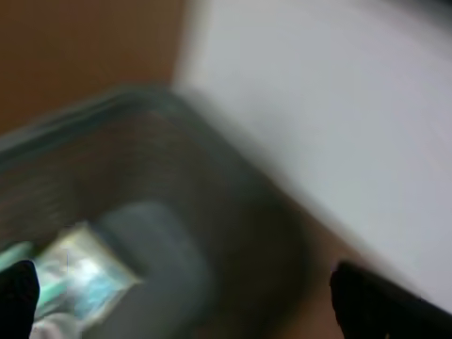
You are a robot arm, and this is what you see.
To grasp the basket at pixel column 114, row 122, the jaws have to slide left.
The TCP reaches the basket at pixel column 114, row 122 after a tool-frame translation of 3.3 inches left, 1.7 inches down and 11.7 inches forward.
